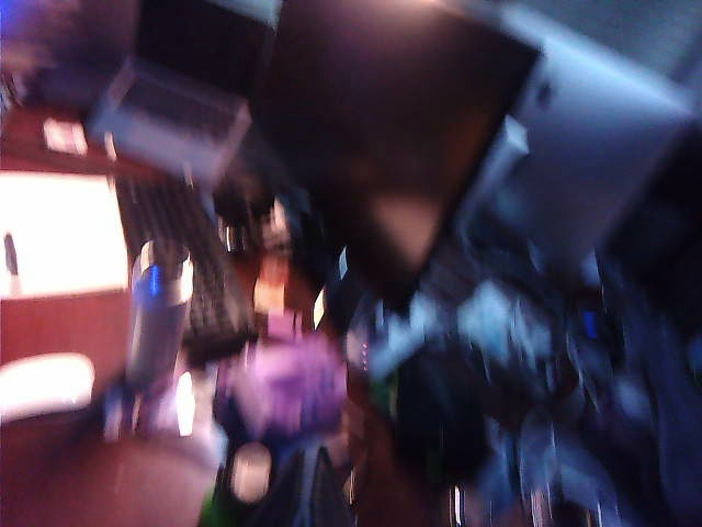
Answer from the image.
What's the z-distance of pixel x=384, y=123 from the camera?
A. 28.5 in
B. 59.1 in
A
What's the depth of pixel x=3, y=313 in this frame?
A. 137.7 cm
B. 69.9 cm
B
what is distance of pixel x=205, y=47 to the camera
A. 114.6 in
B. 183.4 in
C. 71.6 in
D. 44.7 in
D
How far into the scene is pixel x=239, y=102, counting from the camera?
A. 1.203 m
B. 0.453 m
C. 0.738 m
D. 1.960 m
A
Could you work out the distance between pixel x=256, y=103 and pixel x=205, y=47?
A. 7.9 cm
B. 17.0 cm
B
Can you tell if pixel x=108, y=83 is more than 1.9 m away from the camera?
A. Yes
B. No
B
